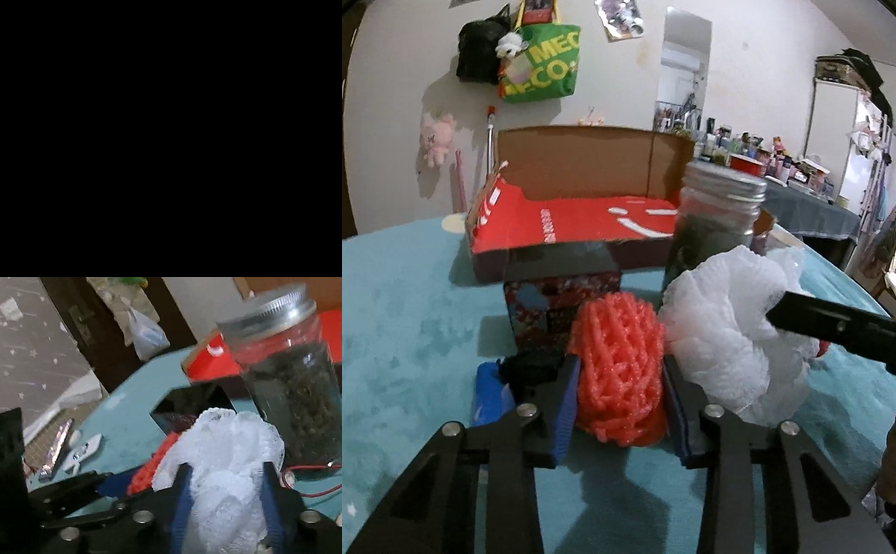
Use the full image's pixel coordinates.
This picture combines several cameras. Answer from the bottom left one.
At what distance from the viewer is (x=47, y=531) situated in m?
0.14

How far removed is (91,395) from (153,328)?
0.52m

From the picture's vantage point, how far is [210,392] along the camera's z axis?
0.20 m

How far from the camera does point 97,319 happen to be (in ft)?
4.35

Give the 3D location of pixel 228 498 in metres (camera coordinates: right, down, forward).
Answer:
(0.023, 0.035, 0.096)

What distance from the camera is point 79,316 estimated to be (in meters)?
1.25

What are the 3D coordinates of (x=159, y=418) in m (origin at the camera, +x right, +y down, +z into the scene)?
(-0.012, 0.003, 0.239)

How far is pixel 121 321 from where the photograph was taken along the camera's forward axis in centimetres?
138.8

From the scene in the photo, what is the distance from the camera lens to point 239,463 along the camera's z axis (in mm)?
108

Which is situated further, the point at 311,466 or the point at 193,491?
the point at 311,466

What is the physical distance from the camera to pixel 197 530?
9.6cm

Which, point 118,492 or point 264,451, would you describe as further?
point 118,492

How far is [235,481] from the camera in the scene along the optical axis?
0.10 metres

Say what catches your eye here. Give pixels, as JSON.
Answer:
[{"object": "orange ball", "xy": [154, 462]}]

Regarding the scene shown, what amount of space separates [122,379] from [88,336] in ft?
1.09

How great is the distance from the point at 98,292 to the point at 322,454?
1.48 m
